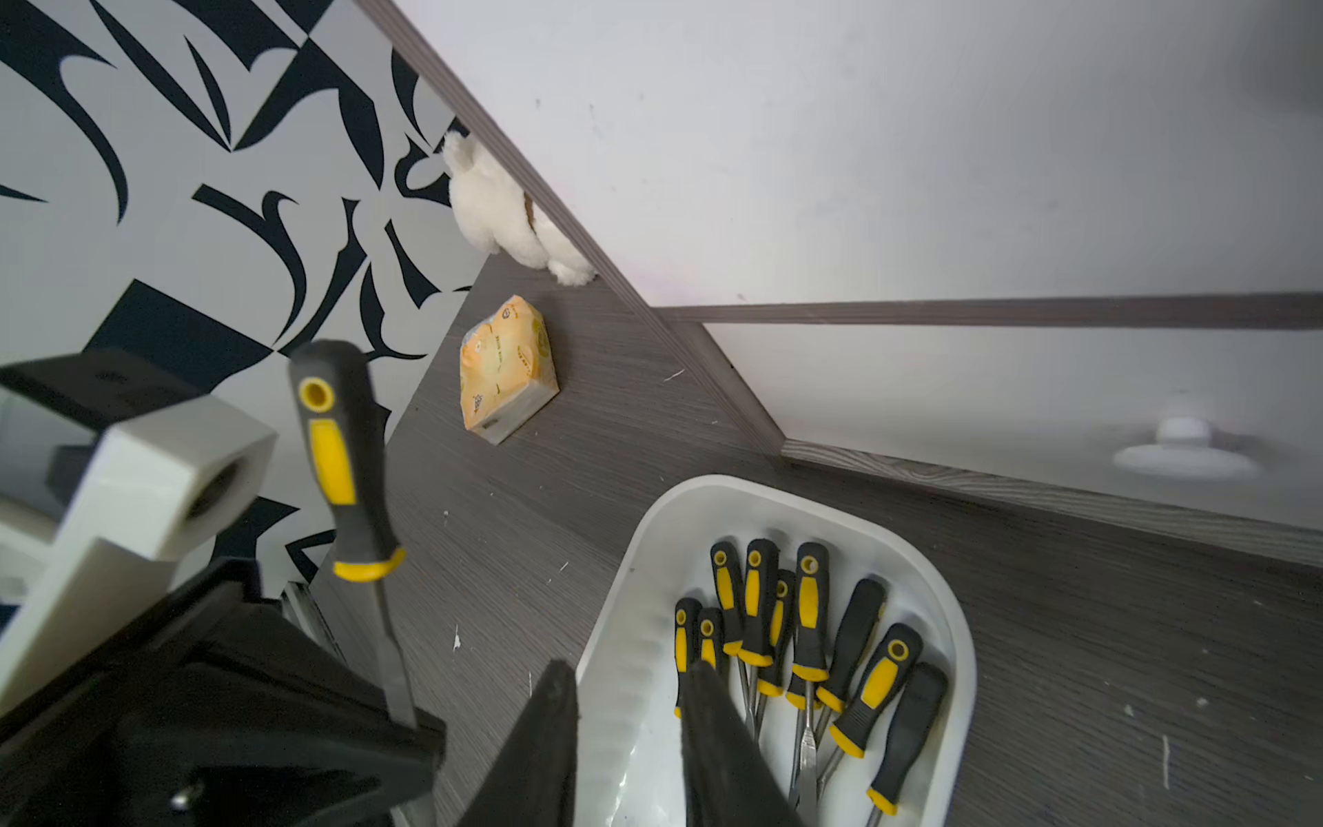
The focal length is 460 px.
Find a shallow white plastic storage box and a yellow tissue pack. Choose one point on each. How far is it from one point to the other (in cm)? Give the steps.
Shallow white plastic storage box: at (631, 788), depth ≈ 27.2 cm
Yellow tissue pack: at (507, 369), depth ≈ 46.5 cm
Gap across the image ≈ 27.9 cm
Depth gap = 46.5 − 27.2 = 19.3 cm
Distance = √(gap across the image² + depth gap²) = √(27.9² + 19.3²) = 33.9 cm
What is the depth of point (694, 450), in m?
0.35
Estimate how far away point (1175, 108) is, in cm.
6.4
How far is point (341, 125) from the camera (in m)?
0.59
